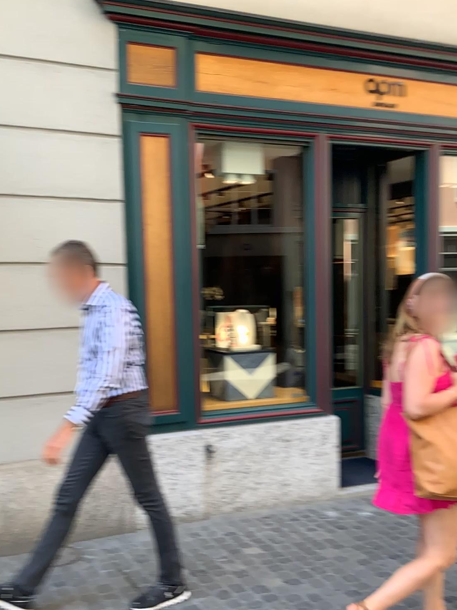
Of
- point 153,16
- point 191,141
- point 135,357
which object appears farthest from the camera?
point 191,141

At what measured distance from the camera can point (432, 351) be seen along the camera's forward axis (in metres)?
2.87

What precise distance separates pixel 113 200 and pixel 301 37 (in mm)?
1782

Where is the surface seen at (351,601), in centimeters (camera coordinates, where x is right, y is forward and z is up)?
(63, 339, -152)

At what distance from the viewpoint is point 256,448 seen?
482 cm

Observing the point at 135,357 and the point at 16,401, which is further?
the point at 16,401

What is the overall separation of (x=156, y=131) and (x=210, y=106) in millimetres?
426

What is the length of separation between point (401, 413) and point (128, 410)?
4.11ft

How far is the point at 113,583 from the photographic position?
354 cm

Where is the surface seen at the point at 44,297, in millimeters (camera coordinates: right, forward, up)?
(-1142, 4131, 44)

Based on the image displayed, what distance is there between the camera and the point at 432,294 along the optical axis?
297cm

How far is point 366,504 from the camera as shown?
4890 mm

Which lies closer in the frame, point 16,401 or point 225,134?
point 16,401

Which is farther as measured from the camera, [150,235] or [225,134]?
[225,134]

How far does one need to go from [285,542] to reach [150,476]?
1.29 meters

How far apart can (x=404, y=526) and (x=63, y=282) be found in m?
2.77

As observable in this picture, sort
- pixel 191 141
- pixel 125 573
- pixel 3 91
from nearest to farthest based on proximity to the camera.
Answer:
pixel 125 573 < pixel 3 91 < pixel 191 141

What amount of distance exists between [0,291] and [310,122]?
2546mm

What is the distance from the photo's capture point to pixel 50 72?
4114mm

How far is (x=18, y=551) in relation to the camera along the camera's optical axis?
396cm

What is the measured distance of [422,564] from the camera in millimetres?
2948

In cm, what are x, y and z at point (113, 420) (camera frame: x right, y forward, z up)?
(-55, 319, -55)

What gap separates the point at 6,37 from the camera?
399 cm
